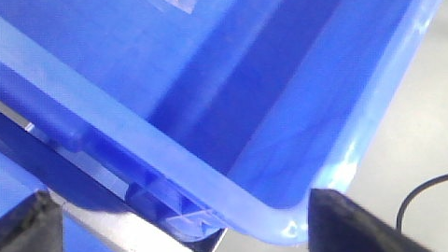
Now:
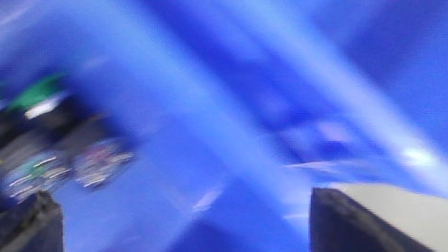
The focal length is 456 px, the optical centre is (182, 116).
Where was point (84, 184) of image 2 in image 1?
out of view
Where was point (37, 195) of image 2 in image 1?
on the gripper
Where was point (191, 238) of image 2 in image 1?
out of view
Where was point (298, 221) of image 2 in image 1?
out of view
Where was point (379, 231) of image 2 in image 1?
on the gripper
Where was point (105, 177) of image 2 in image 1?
out of view
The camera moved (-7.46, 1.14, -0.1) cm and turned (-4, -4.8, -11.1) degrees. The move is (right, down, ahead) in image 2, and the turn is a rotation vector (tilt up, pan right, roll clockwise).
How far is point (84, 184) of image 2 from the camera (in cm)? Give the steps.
In image 1: out of view, so can't triangulate
Depth: about 32.0 cm
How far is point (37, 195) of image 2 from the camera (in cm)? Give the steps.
In image 1: it moves with the camera, so can't triangulate
Depth: about 10.6 cm
